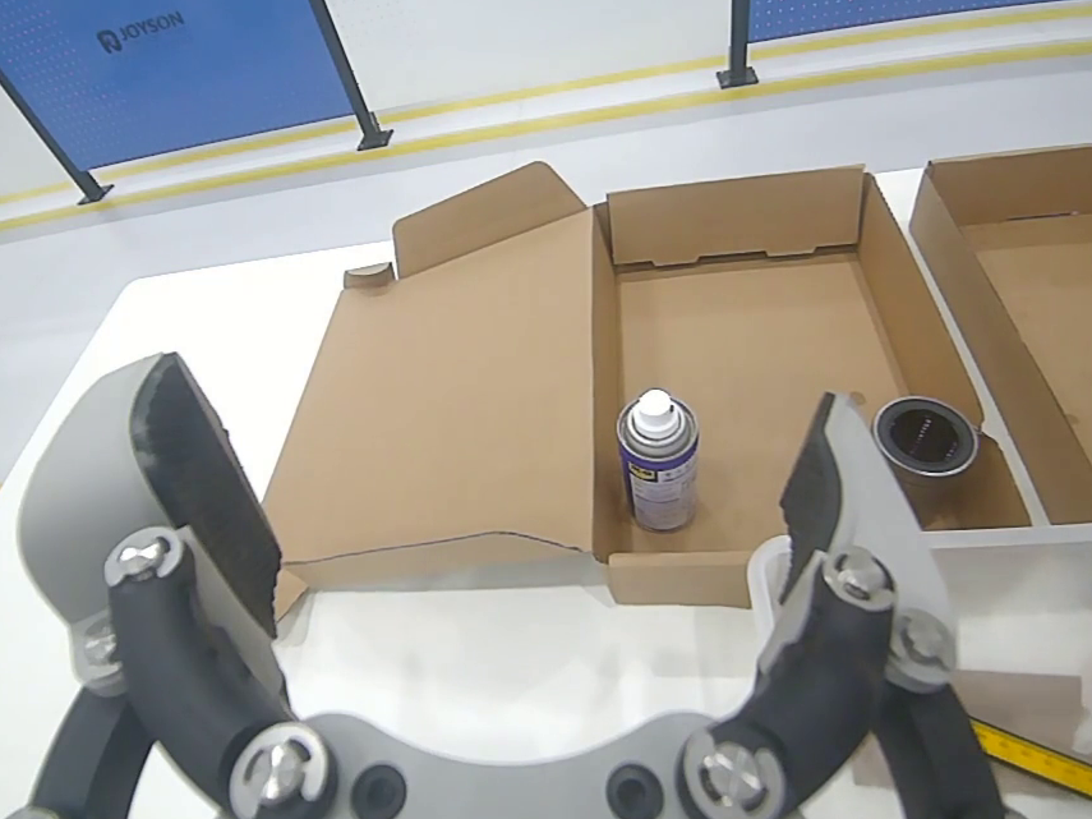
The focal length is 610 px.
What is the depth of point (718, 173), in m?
1.885
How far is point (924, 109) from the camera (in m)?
1.886
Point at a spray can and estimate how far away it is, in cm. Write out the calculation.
Position in the image: (657, 432)
Endpoints: (621, 459), (695, 459)
Apparent size = 695 − 621 = 74 px
Real size ≈ 3.9 cm
Distance from the camera = focal length × real size / apparent size = 610 × 3.9 / 74 = 32.1 cm
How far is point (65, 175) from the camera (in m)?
2.863
